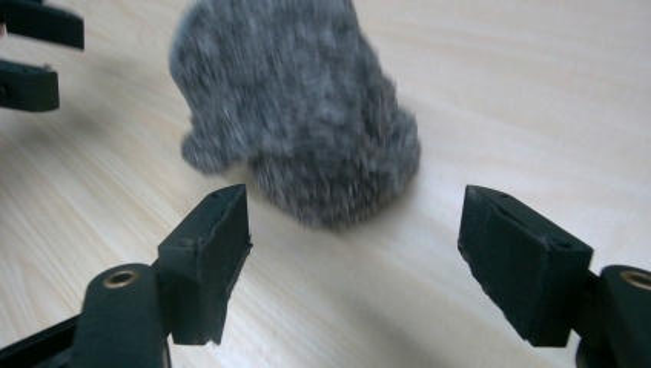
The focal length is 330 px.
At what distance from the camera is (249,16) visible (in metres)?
0.130

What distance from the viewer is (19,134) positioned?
0.856 ft

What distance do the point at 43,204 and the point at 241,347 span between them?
6.80 inches

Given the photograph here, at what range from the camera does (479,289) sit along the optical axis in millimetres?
143

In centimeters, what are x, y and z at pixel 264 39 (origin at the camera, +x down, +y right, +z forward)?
(-5.6, -2.3, 12.9)

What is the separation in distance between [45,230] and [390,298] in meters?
0.212

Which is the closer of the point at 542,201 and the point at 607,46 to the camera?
the point at 542,201

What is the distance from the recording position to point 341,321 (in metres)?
0.147

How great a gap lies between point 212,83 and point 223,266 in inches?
3.57

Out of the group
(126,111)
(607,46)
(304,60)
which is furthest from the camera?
(126,111)

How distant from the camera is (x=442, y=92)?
20.1 cm

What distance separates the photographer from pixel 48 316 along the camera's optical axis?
6.90 inches

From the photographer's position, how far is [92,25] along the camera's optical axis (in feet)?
1.075

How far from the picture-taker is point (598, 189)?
0.155 m

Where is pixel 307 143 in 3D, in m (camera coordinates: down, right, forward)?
(-0.015, -0.007, 0.128)

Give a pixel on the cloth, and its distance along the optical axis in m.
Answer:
[307, 108], 0.125 m

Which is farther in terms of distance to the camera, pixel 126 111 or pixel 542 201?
pixel 126 111

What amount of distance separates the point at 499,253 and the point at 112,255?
195mm
